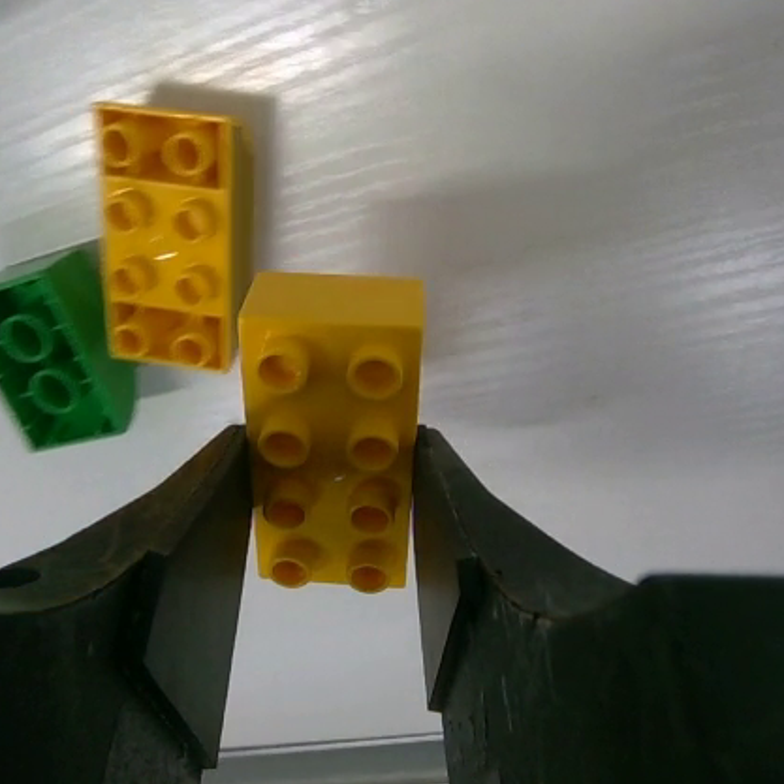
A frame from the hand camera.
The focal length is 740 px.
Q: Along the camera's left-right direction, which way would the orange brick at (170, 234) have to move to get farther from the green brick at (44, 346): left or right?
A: right
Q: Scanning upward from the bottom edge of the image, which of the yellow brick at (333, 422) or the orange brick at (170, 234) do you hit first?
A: the yellow brick
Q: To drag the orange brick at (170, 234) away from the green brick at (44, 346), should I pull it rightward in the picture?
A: yes
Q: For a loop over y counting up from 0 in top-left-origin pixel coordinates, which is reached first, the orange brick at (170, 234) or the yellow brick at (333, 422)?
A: the orange brick
